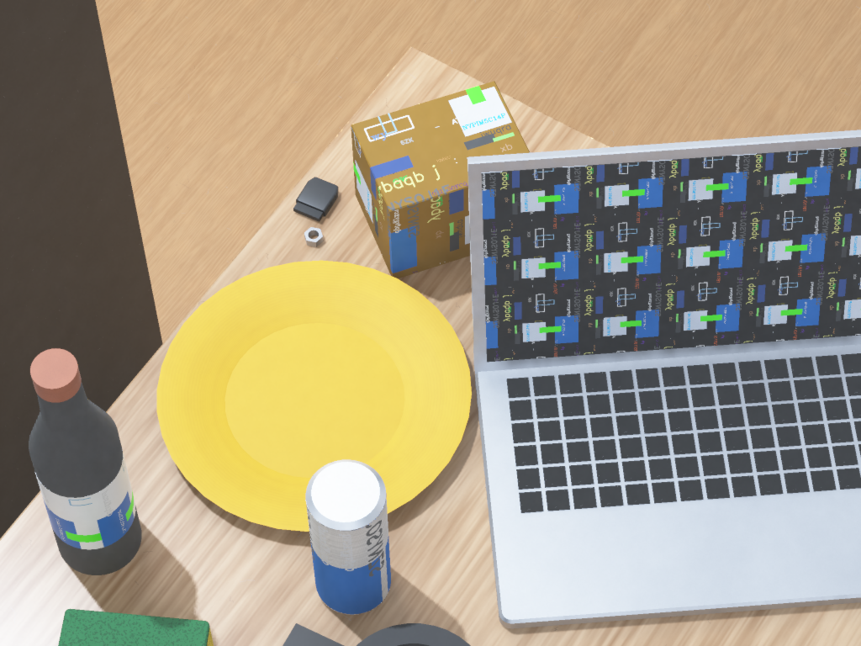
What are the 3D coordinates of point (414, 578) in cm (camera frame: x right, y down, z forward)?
(-1.1, 17.9, 174.0)

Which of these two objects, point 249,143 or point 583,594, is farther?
point 249,143

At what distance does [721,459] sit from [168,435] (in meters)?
0.399

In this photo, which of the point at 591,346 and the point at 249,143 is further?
the point at 249,143

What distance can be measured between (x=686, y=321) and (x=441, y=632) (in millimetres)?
306

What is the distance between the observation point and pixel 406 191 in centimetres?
180.6

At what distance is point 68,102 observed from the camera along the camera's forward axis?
7.591ft

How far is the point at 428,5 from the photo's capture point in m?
3.142

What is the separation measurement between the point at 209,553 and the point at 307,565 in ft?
0.230

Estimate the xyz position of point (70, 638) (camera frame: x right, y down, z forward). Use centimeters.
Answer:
(-24.4, 21.4, 167.9)

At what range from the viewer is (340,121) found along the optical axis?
119.90 inches

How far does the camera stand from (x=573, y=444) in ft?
5.845

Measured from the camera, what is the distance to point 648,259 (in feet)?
5.777

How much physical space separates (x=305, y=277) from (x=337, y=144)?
136 mm

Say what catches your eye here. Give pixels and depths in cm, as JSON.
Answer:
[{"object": "bottle", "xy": [81, 470], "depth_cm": 162.4}, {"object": "box", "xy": [427, 173], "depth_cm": 181.5}]

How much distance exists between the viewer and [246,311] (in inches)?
72.77

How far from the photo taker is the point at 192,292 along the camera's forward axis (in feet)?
9.558
